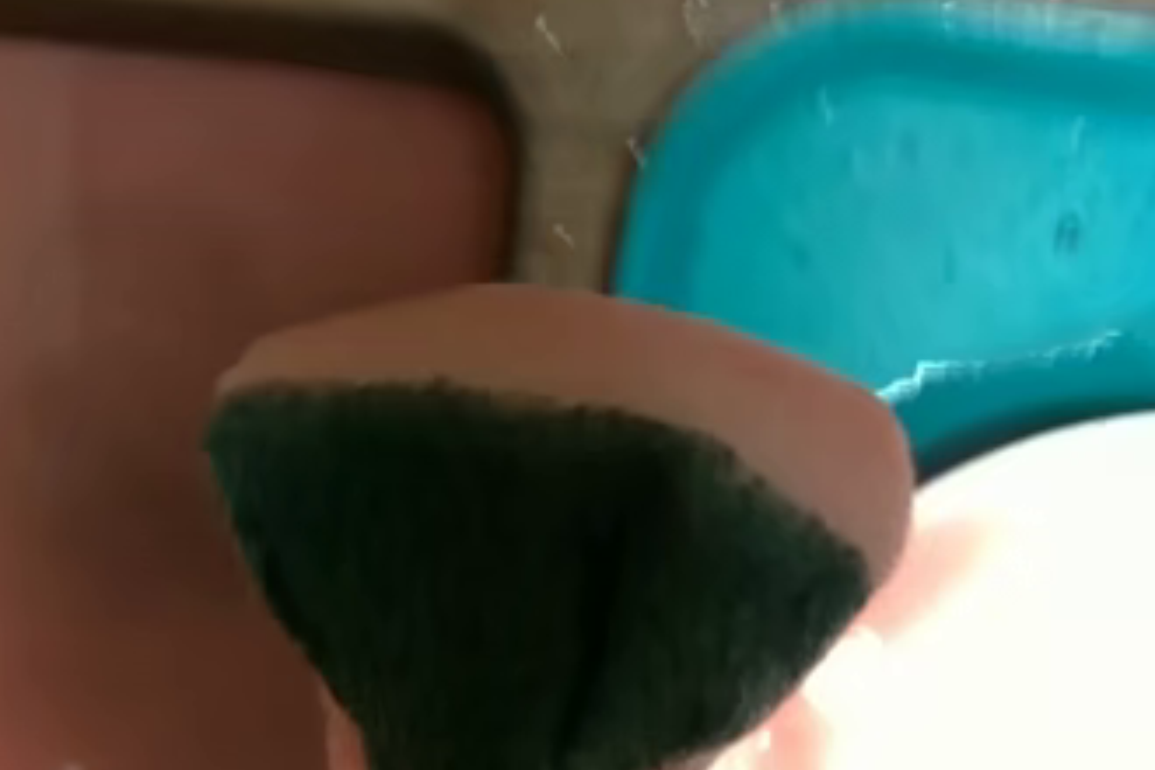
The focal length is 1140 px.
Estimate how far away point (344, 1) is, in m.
0.242
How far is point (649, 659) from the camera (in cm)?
9.0
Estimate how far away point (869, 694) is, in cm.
25.1
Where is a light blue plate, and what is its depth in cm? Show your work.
Pixel: (1069, 215)
Opposite edges: (1112, 410), (1154, 23)
Size in the image = √((1154 - 1112)² + (410 - 23)²) = 389 px
Physical size ≈ 7.4 cm
Distance = focal length · physical size / size in the image = 1140 · 7.4 / 389 = 21.7 cm
